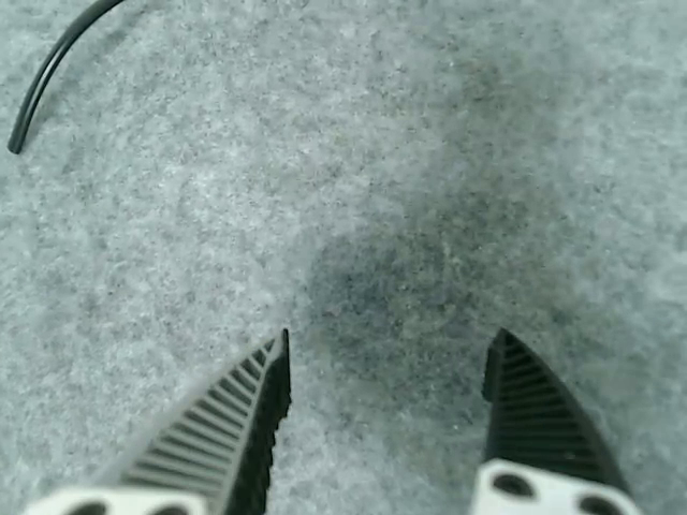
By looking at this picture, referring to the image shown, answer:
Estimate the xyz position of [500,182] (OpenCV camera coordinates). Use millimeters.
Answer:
(50, -24, 151)

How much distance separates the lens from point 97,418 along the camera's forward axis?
0.155 metres

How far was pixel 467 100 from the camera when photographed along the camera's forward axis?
0.155 meters

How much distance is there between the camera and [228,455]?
8.3cm

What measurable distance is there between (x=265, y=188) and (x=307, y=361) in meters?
0.057

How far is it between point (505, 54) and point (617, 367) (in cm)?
10.2

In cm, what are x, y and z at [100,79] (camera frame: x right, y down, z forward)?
(-8.3, -6.2, 16.8)

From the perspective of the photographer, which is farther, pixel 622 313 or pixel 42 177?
pixel 42 177

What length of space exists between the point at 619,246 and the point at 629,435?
0.180 feet

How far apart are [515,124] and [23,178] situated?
0.543 ft

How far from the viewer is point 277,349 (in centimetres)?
11.1

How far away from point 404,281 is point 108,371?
9.9cm

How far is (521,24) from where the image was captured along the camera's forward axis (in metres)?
0.157

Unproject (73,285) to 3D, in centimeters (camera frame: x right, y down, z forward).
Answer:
(-8.8, 0.9, 16.0)

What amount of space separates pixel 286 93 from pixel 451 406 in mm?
112

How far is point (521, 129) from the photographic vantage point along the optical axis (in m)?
0.152

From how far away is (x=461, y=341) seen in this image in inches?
5.73

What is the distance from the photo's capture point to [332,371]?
14.8cm

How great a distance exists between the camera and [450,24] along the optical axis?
159mm

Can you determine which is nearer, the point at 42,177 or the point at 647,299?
the point at 647,299
